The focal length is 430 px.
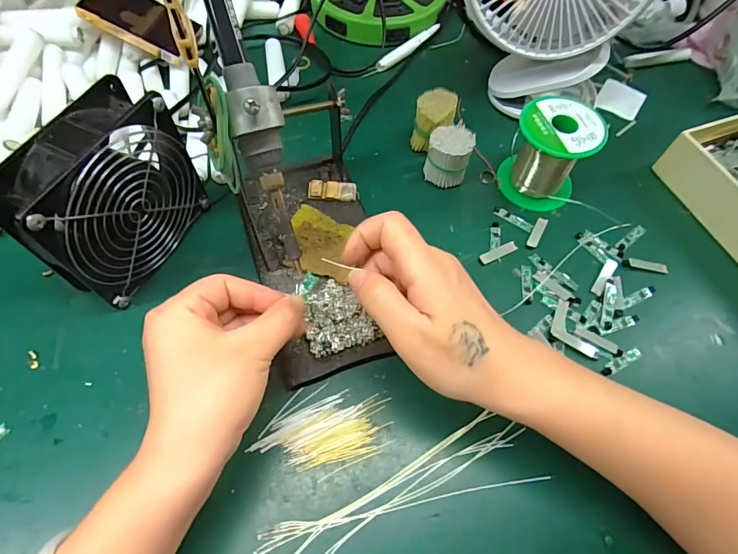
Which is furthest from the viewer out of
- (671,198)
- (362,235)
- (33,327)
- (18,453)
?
(671,198)

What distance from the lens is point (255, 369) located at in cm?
22.7

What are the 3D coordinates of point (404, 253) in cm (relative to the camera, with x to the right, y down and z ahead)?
(1.9, -1.3, 23.8)

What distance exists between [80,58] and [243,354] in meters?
0.41

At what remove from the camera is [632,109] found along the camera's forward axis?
460 millimetres

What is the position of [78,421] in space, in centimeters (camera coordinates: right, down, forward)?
(-19.9, 9.9, 29.3)

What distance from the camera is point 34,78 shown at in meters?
0.41

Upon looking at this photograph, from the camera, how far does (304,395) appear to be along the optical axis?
305 millimetres

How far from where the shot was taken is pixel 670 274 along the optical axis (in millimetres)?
363

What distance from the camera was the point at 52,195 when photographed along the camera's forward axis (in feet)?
0.79

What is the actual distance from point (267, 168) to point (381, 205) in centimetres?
16.6

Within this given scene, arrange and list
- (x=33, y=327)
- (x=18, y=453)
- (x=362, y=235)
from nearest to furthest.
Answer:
1. (x=362, y=235)
2. (x=18, y=453)
3. (x=33, y=327)

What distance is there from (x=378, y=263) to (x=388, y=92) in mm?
266

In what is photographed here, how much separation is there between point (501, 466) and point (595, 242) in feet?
0.68

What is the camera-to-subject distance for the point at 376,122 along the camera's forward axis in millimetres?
438

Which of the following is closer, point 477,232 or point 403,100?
point 477,232

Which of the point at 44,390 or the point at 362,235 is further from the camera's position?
the point at 44,390

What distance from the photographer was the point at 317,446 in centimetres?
28.6

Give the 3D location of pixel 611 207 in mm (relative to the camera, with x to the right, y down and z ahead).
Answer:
(222, -63, 395)

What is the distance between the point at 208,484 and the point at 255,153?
0.17 metres

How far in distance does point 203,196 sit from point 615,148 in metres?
0.40

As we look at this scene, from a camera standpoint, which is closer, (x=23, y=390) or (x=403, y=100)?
(x=23, y=390)

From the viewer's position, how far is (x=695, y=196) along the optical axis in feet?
1.26
